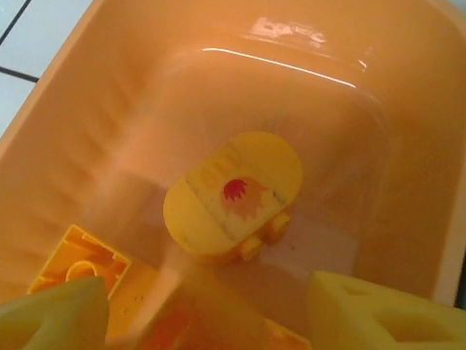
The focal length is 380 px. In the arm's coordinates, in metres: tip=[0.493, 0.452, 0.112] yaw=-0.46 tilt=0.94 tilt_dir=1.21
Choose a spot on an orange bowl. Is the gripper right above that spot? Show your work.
Orange bowl: at (5, 140)
Spot straight below the gripper: (231, 315)
Error right in the picture ≈ -0.082 m
Error up in the picture ≈ 0.063 m
Picture right, in the arm's axes = (cos(yaw), sin(yaw)) = (cos(-0.46), sin(-0.46)) = (0.896, -0.444)
Picture up, in the arm's axes = (-sin(yaw), cos(yaw)) = (0.444, 0.896)
Move = error right × picture right + error up × picture up = -0.082 × (0.896, -0.444) + 0.063 × (0.444, 0.896) = (-0.046, 0.093) m
New position = tip + move = (0.493, 0.452) + (-0.046, 0.093) = (0.447, 0.545) m
Distance to move = √((-0.046)² + 0.093²) = 0.104 m
Lined up (within 0.02 m)? 0.104 ≥ 0.02, so no
